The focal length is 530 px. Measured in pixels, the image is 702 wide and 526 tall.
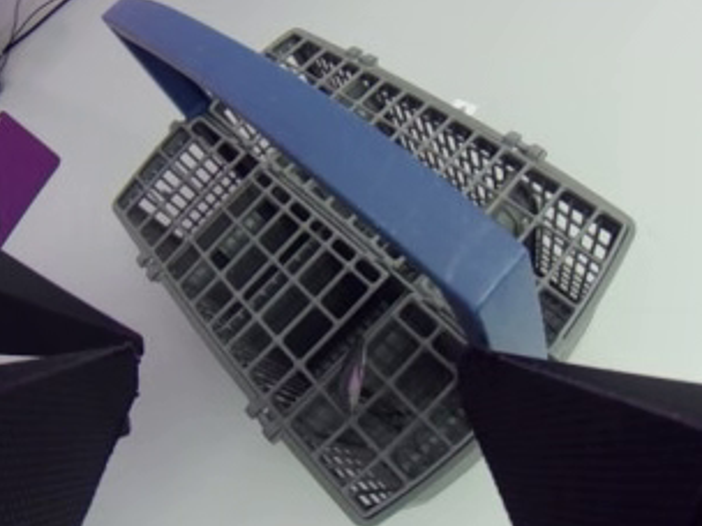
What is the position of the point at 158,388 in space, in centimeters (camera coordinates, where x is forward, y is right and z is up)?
(35.2, -13.6, -9.2)

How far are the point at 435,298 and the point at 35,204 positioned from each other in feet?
1.59

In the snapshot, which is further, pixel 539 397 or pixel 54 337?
pixel 54 337

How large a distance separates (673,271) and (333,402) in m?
0.22

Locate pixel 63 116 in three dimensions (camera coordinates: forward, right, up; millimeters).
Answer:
(547, -345, 174)

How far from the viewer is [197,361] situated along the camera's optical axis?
35.2cm

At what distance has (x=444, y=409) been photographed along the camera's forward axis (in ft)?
0.57

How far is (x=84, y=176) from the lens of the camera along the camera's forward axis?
1.578ft

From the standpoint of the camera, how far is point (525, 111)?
0.35 metres

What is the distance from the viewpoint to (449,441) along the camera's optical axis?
16.9 centimetres

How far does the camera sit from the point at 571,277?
184mm

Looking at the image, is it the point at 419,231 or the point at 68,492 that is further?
the point at 419,231

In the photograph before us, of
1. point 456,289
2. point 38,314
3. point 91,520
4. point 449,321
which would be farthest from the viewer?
point 91,520

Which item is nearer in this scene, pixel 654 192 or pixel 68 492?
pixel 68 492

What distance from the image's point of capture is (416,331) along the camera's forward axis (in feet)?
0.63

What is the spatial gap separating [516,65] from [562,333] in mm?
269

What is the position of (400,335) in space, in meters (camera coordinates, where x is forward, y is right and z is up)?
(0.193, 0.018, -0.027)

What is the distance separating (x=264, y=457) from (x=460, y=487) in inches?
4.77

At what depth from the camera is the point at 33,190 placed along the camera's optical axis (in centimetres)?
50.4

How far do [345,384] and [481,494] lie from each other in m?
0.14

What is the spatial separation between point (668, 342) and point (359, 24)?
362 mm

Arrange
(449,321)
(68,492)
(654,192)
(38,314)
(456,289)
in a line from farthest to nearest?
1. (654,192)
2. (449,321)
3. (38,314)
4. (456,289)
5. (68,492)

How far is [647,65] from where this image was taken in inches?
13.00
